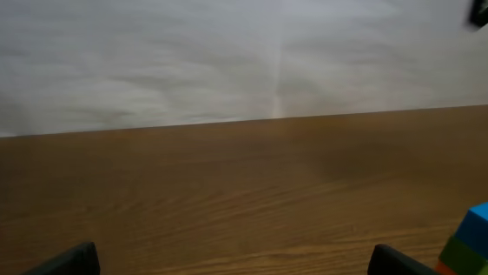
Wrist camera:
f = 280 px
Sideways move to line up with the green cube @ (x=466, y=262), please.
179 millimetres to the right
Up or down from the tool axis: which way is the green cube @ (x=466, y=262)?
down
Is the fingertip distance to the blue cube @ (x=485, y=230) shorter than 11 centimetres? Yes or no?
no
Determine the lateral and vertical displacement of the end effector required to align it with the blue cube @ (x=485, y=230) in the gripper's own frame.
183 millimetres to the right, 63 millimetres down
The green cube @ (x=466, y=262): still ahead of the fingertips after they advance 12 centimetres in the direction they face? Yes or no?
no
